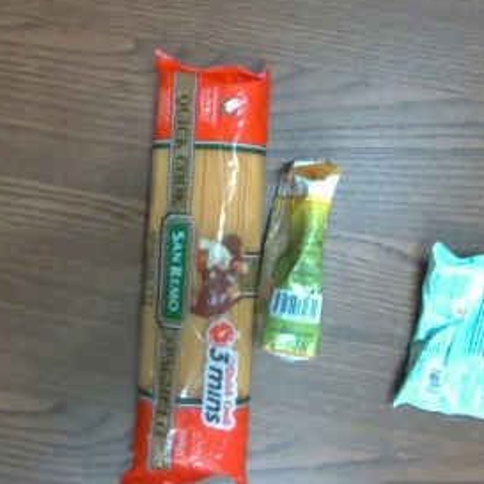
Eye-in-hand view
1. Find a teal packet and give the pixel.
(470, 330)
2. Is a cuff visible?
no
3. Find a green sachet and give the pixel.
(298, 259)
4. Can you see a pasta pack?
yes
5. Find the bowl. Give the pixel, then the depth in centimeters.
not in the image
